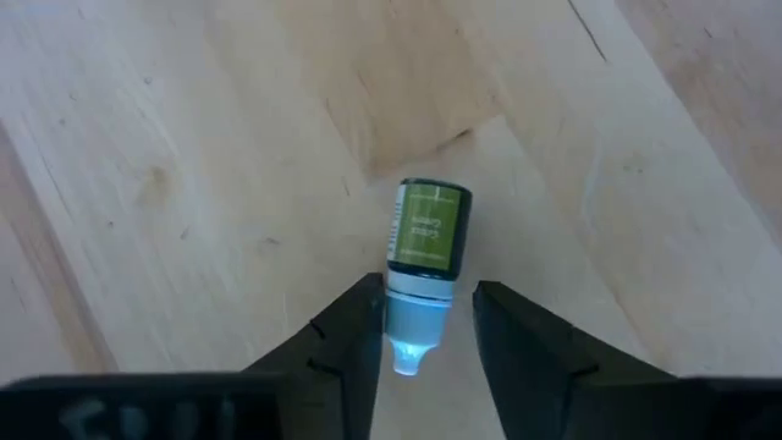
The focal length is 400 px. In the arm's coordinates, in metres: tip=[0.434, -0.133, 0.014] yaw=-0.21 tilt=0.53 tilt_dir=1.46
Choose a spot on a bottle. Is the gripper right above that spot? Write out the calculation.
Bottle: at (428, 237)
Going straight down, the gripper lands at: (431, 292)
Error right in the picture ≈ -0.001 m
Error up in the picture ≈ 0.013 m
Picture right, in the arm's axes = (cos(yaw), sin(yaw)) = (cos(-0.21), sin(-0.21)) = (0.978, -0.208)
Picture up, in the arm's axes = (-sin(yaw), cos(yaw)) = (0.208, 0.978)
Move = error right × picture right + error up × picture up = -0.001 × (0.978, -0.208) + 0.013 × (0.208, 0.978) = (0.002, 0.013) m
Target = tip + move = (0.434, -0.133) + (0.002, 0.013) = (0.436, -0.120) m
Length of the move = √(0.002² + 0.013²) = 0.013 m
Lined up (within 0.02 m)? 0.013 < 0.02, so yes
